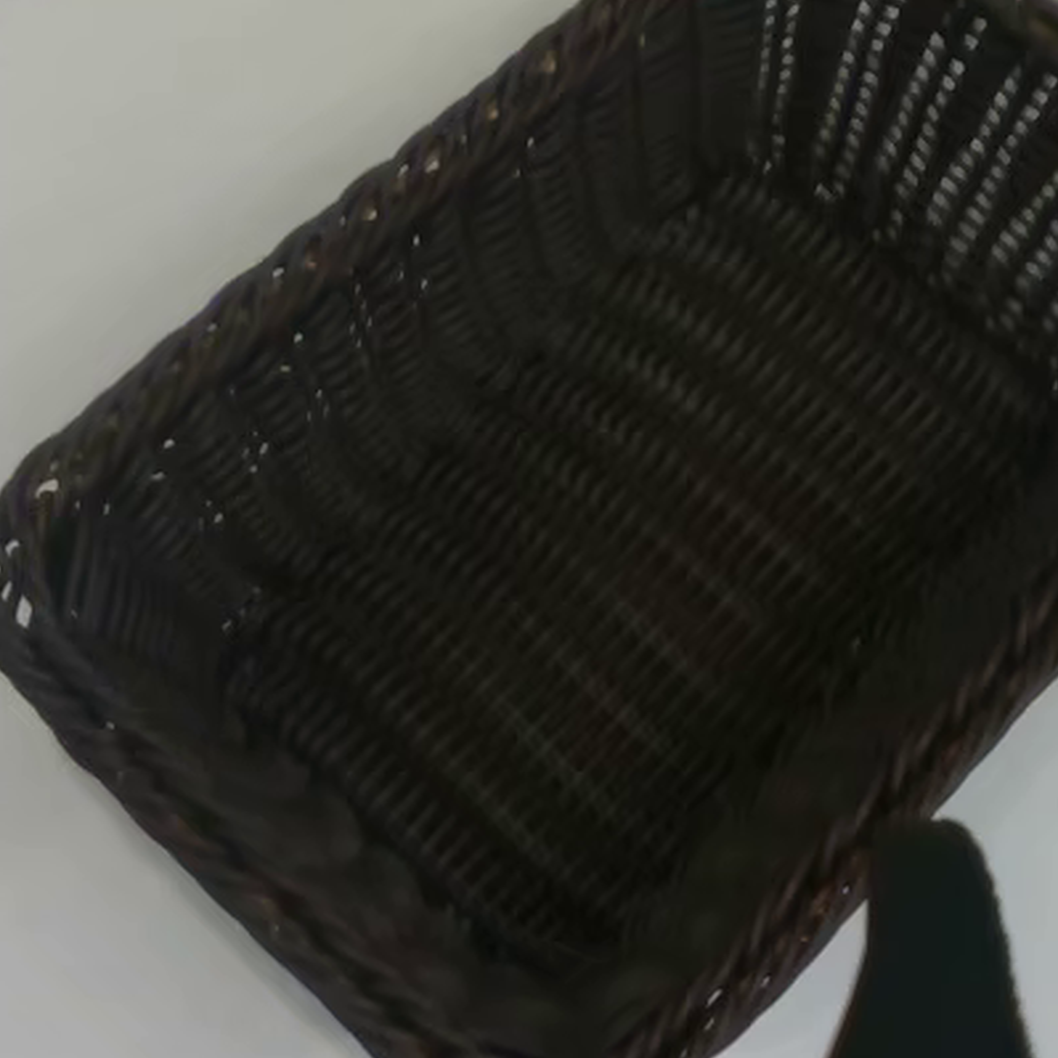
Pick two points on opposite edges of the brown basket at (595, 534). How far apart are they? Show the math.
Physical size ≈ 19.7 cm
Opposite edges: (369, 174), (969, 767)
Size in the image = sqrt((969 - 369)^2 + (767 - 174)^2) = 844 px
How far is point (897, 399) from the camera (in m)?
0.491
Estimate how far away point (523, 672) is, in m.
0.452
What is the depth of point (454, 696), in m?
0.447
